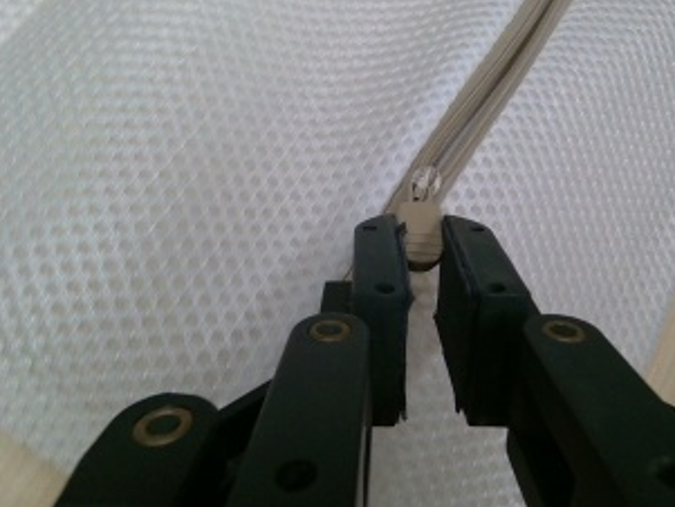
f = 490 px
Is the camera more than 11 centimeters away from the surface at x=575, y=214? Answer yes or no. Yes
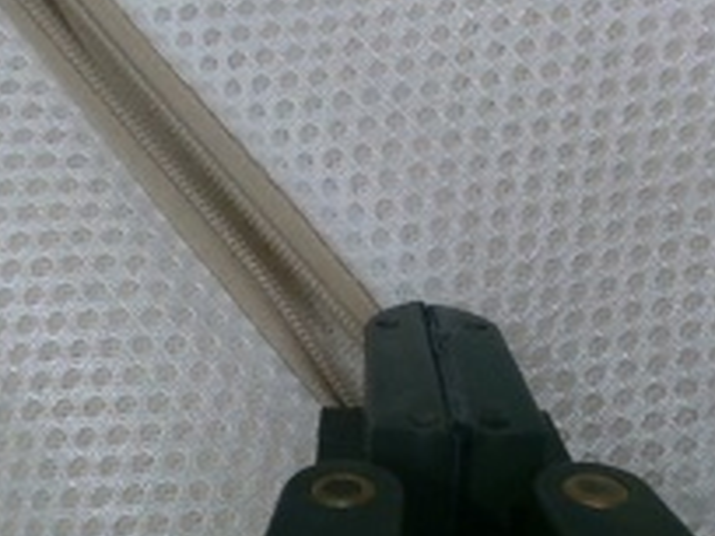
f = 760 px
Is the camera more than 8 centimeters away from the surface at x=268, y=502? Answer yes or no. Yes
